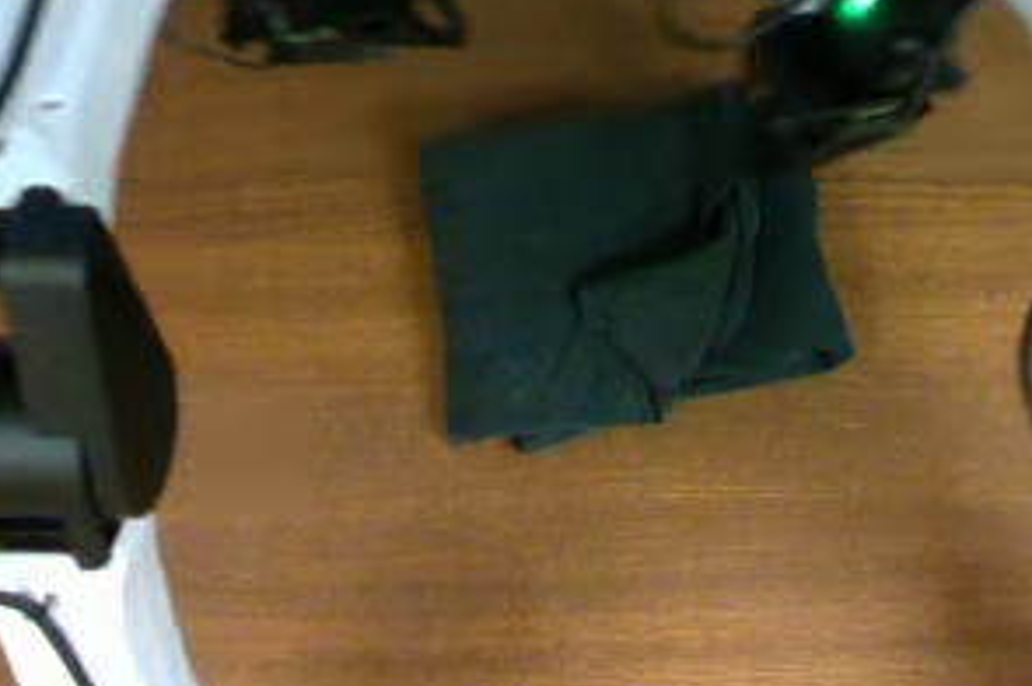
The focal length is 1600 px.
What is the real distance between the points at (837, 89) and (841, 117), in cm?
1.6
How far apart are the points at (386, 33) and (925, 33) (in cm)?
25.4
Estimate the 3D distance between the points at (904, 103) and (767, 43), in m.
0.07
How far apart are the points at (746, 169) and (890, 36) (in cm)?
12.6
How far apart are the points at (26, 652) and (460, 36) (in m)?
0.37
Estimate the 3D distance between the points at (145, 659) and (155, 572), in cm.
3.2
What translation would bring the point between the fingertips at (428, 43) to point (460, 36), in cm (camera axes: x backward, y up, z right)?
2.0, 0.2, 1.9
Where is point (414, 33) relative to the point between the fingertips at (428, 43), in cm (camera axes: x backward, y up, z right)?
8.7, 0.0, 0.5
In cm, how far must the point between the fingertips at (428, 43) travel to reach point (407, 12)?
9.2
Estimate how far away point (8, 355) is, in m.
0.53
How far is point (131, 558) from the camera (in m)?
0.56
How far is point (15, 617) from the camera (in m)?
0.56
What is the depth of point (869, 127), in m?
0.76
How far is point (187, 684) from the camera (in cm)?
65.6
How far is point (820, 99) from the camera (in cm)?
73.1
